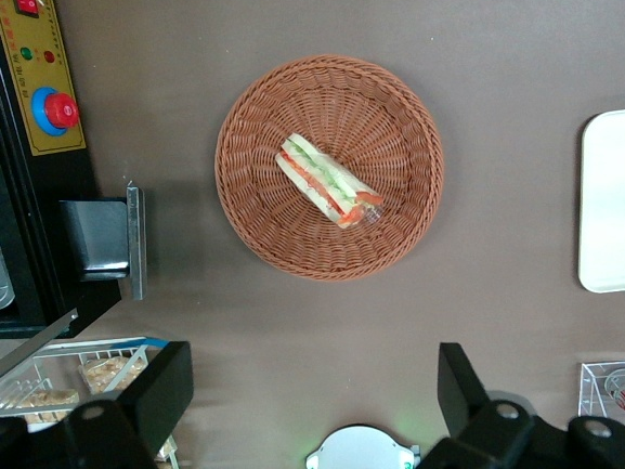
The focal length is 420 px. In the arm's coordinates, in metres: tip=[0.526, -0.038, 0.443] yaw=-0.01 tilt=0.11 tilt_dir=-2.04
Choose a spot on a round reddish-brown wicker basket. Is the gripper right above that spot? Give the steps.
Round reddish-brown wicker basket: pixel (260, 237)
Where the gripper would land: (351, 183)
Offset right in the image ≈ -0.129 m
Offset up in the image ≈ -0.088 m
Image right, in the arm's axes = (cos(yaw), sin(yaw)) = (cos(-0.01), sin(-0.01)) = (1.000, -0.010)
Image up, in the arm's axes = (-sin(yaw), cos(yaw)) = (0.010, 1.000)
Move = offset right · image right + offset up · image up = -0.129 · (1.000, -0.010) + (-0.088) · (0.010, 1.000) = (-0.130, -0.087) m
New position = tip + move = (0.526, -0.038) + (-0.130, -0.087) = (0.396, -0.125) m
Distance to move = √((-0.130)² + (-0.087)²) = 0.156 m
Lined up (within 0.02 m)? 0.156 ≥ 0.02, so no
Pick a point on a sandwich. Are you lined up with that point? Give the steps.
Sandwich: pixel (328, 180)
Where the gripper would land: (351, 183)
Offset right in the image ≈ -0.027 m
Offset up in the image ≈ 0.003 m
Image right, in the arm's axes = (cos(yaw), sin(yaw)) = (cos(-0.01), sin(-0.01)) = (1.000, -0.010)
Image up, in the arm's axes = (-sin(yaw), cos(yaw)) = (0.010, 1.000)
Move = offset right · image right + offset up · image up = -0.027 · (1.000, -0.010) + 0.003 · (0.010, 1.000) = (-0.027, 0.003) m
New position = tip + move = (0.526, -0.038) + (-0.027, 0.003) = (0.499, -0.035) m
Distance to move = √((-0.027)² + 0.003²) = 0.027 m
Lined up (within 0.02 m)? 0.027 ≥ 0.02, so no
